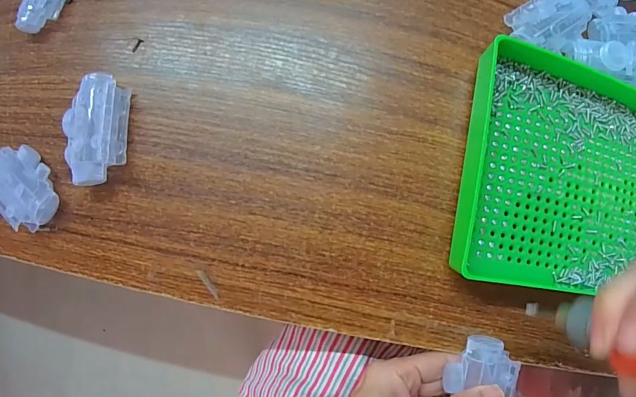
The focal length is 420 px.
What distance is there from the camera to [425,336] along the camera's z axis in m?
0.251

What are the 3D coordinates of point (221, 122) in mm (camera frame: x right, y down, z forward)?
(-62, -49, 261)

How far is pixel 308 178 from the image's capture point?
0.851 feet

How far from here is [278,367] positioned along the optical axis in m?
0.355

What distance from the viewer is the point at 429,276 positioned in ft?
0.834

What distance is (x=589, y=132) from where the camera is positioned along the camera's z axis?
243 mm

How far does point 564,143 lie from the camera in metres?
0.244

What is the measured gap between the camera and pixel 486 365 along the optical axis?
0.735ft

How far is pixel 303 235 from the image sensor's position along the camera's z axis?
257 millimetres

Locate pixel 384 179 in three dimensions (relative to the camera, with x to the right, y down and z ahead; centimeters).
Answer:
(4.1, -1.2, 25.8)

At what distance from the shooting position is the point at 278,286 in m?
0.255

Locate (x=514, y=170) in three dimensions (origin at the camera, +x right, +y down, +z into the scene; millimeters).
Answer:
(121, -21, 245)
